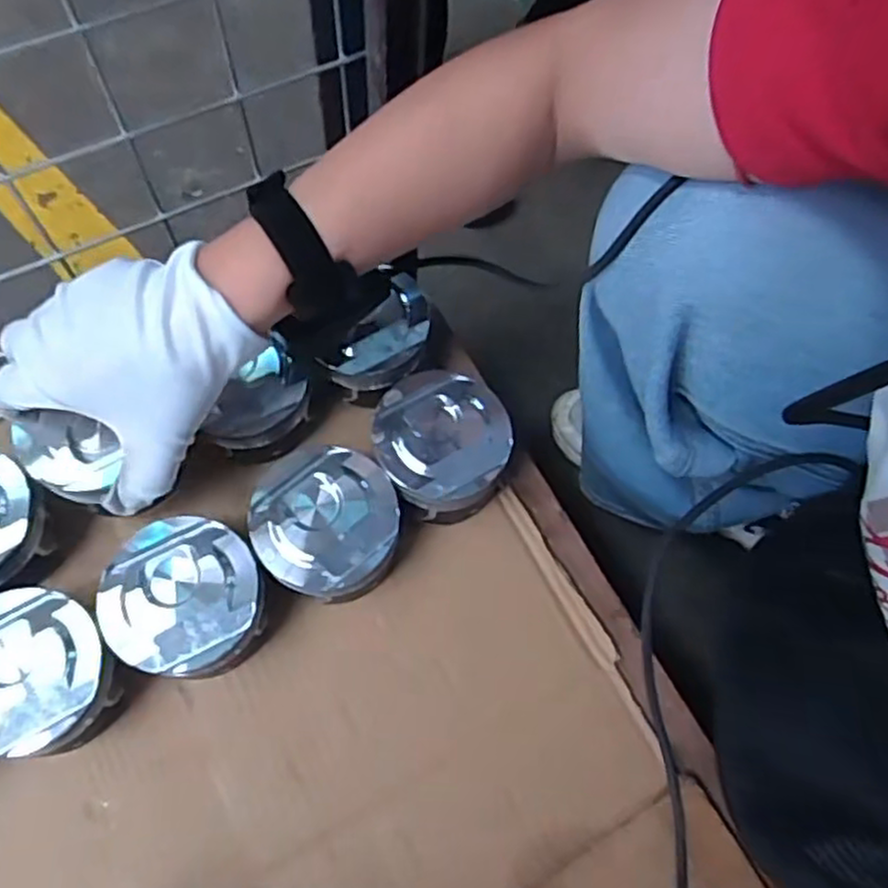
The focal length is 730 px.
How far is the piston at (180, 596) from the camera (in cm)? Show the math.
Endpoints: (96, 596), (264, 596)
Physical size ≈ 9.8 cm
Size in pixels = 264 − 96 = 168 px
Distance = focal length × physical size ÷ size in pixels = 730 × 9.8 ÷ 168 = 42.6 cm
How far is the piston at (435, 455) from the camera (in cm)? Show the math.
Endpoints: (442, 369), (442, 523)
Physical size ≈ 9.8 cm
Size in pixels = 523 − 369 = 154 px
Distance = focal length × physical size ÷ size in pixels = 730 × 9.8 ÷ 154 = 46.5 cm
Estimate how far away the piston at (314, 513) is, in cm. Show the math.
Endpoints: (323, 445), (323, 602)
Physical size ≈ 9.6 cm
Size in pixels = 602 − 445 = 157 px
Distance = focal length × physical size ÷ size in pixels = 730 × 9.6 ÷ 157 = 44.6 cm
